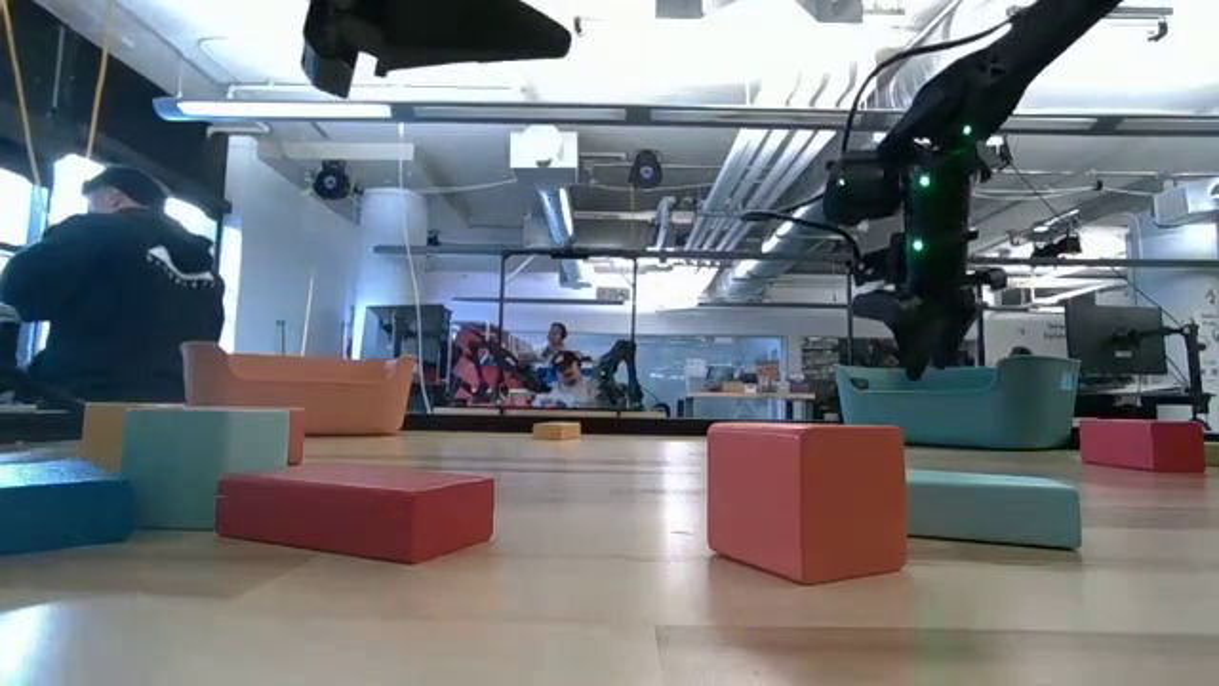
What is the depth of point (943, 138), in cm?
56.1
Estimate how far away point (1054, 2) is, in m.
0.503
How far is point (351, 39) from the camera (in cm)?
24.7
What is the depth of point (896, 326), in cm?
54.8
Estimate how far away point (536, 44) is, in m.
0.252
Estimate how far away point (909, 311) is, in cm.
54.1
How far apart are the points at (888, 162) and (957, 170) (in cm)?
6.5
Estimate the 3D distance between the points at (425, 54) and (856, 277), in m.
0.506
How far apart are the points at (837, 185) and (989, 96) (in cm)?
14.5
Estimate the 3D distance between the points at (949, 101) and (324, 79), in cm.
51.2
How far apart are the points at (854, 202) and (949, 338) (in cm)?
16.9
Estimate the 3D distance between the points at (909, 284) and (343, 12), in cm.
53.9
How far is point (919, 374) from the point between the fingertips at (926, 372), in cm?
2.8
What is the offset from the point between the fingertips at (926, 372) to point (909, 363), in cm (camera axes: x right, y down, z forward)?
-2.7, -1.0, -1.9
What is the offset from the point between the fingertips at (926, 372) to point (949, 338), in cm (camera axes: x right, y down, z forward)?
2.0, -3.5, -0.6
